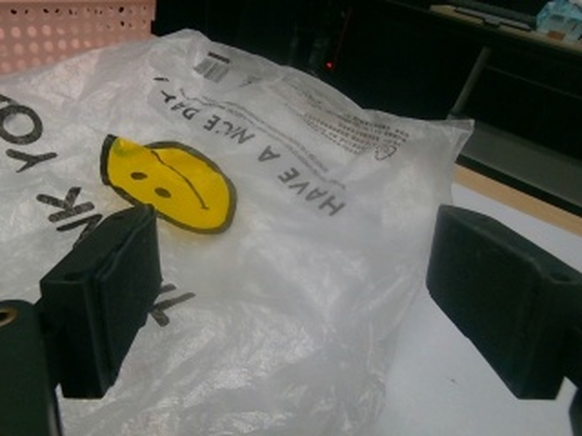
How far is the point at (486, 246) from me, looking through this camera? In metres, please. 0.083
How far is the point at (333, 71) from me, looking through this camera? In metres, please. 2.053
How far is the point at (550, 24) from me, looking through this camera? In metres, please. 1.094
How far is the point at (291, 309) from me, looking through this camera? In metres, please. 0.233
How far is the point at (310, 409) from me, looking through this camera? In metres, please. 0.187
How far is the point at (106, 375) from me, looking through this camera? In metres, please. 0.069
